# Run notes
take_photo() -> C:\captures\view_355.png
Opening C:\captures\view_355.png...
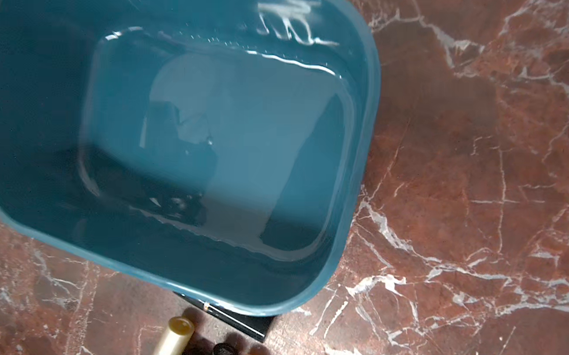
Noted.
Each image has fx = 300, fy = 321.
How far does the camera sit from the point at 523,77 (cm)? about 17.7 centimeters
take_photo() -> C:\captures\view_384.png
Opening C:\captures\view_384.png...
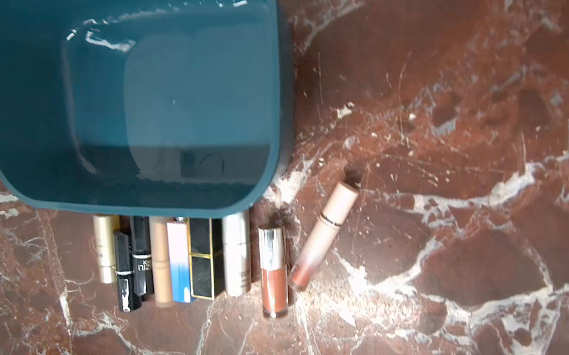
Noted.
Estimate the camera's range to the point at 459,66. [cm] about 20.2 centimeters
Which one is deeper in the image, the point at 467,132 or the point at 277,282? the point at 277,282
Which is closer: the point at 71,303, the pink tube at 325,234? the pink tube at 325,234
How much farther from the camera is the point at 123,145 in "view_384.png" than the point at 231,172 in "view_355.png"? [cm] 7.0 centimeters
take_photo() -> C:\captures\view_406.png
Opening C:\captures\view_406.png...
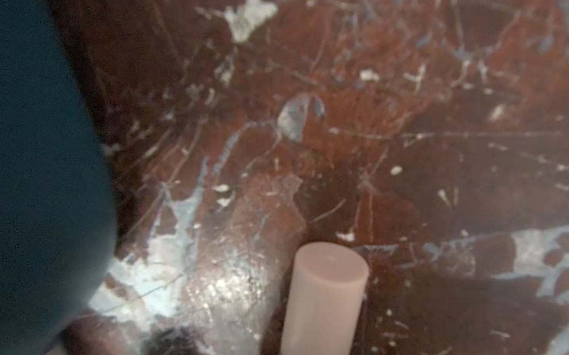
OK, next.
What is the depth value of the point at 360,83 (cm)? about 6.9 centimeters
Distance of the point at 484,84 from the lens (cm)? about 6.4 centimeters
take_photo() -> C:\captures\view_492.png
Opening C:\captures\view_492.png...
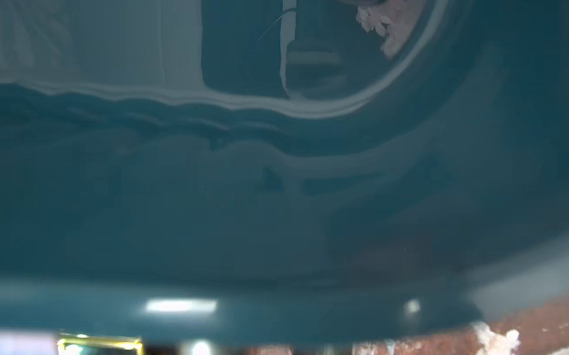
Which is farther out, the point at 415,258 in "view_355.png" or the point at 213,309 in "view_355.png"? the point at 213,309 in "view_355.png"
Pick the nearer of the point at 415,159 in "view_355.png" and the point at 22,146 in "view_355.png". the point at 415,159 in "view_355.png"
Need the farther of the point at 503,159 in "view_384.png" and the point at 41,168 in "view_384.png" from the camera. the point at 41,168 in "view_384.png"
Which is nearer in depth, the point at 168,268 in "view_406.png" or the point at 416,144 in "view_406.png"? the point at 416,144 in "view_406.png"
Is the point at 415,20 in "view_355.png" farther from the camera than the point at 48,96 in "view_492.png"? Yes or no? yes
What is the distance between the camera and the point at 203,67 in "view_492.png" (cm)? about 8.3 centimeters
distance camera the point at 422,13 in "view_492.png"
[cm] about 7.2 centimeters
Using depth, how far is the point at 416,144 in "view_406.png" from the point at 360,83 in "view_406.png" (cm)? about 1.9 centimeters
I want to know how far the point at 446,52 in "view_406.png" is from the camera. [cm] about 6.4 centimeters
